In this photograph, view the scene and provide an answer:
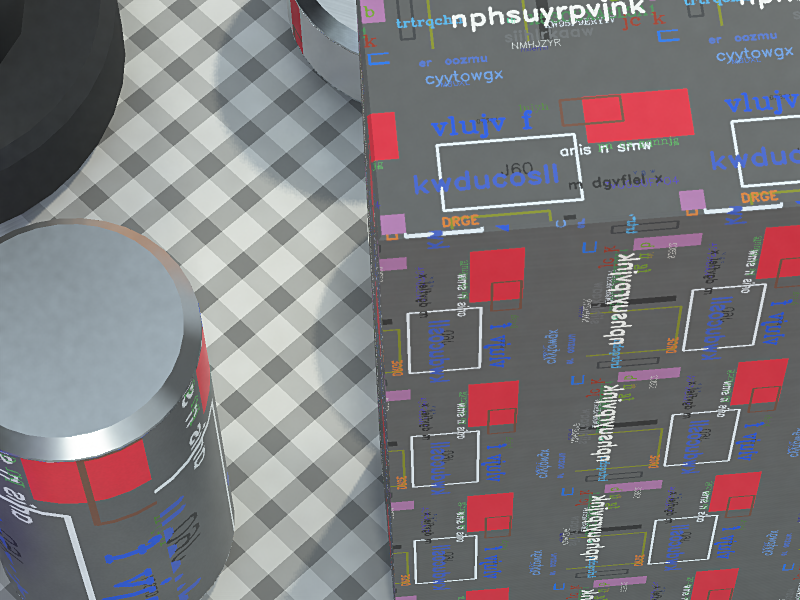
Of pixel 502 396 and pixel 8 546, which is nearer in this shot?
pixel 502 396

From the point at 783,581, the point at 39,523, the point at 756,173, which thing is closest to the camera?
the point at 756,173

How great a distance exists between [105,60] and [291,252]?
0.078 m

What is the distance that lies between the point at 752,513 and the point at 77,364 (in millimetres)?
173

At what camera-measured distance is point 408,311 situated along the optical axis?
581 millimetres

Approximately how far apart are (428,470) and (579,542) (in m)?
0.064

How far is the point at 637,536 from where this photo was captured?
2.290 feet

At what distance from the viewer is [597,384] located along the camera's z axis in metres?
0.619

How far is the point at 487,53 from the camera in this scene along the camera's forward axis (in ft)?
1.880

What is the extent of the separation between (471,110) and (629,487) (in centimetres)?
14.0

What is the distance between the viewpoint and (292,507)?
772mm

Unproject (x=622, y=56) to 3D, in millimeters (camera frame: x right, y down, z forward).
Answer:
(46, -51, 572)

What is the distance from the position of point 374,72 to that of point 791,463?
163 mm

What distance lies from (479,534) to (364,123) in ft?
0.432

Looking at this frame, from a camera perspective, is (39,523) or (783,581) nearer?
(39,523)

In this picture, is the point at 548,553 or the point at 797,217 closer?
the point at 797,217

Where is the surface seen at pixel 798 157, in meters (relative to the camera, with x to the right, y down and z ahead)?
(0.081, -0.029, 0.560)

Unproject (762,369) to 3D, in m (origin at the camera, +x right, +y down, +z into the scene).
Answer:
(0.082, 0.016, 0.620)

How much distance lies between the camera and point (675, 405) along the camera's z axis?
2.074 ft

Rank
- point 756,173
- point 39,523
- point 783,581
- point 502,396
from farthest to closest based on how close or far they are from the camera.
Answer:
point 783,581 > point 39,523 > point 502,396 > point 756,173

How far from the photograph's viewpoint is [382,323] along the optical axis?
0.585m

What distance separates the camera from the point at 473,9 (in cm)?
57.8

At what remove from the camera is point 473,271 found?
56.8 cm
